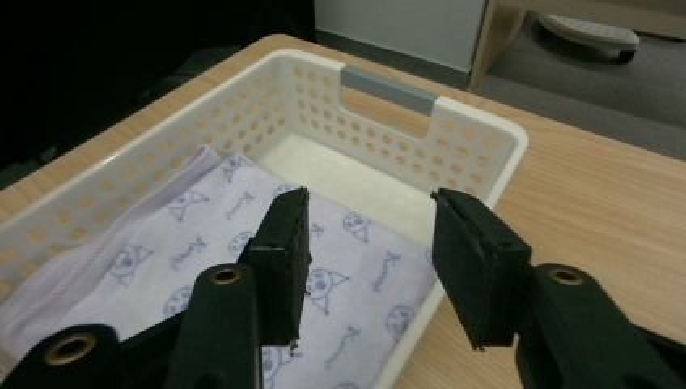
(1) From the camera's point of view, is pixel (604, 188) more than 0.12 m away?
Solution: yes
(2) Between the basket wall at (476, 146) and pixel (376, 112), which is at greater depth?
Solution: pixel (376, 112)
(3) What's the additional depth of pixel (148, 216) compared with pixel (249, 287)?
Solution: 0.172 m
(4) Camera distance of pixel (578, 271)?
Solution: 0.066 m
(5) What distance separates pixel (180, 232) from the camera?
Solution: 0.231 m
(6) How far from the camera would you say pixel (201, 153) is?
Solution: 0.264 m
